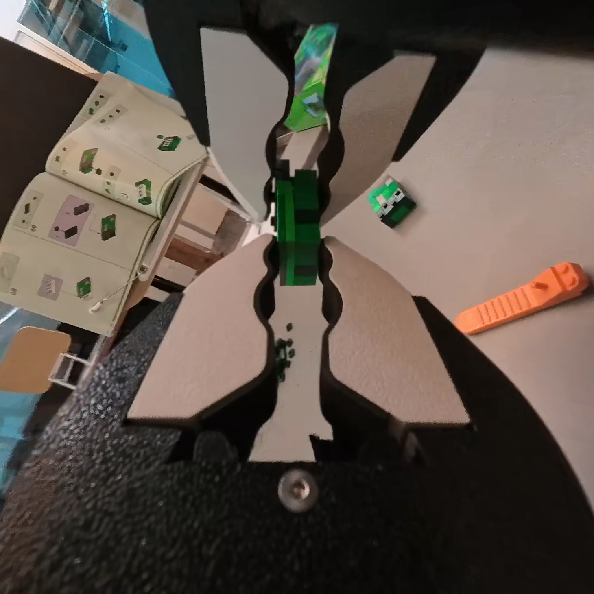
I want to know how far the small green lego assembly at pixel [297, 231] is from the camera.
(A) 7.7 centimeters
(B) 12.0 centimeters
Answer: B
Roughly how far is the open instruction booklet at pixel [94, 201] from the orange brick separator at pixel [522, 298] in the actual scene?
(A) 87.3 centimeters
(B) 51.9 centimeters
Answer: B
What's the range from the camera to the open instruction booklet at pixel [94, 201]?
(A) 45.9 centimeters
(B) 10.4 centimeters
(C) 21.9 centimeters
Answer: A
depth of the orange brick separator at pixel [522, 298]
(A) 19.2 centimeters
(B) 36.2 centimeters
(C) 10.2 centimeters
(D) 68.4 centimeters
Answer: A
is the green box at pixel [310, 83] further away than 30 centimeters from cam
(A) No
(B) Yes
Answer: B
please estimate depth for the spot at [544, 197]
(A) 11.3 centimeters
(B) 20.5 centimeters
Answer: B
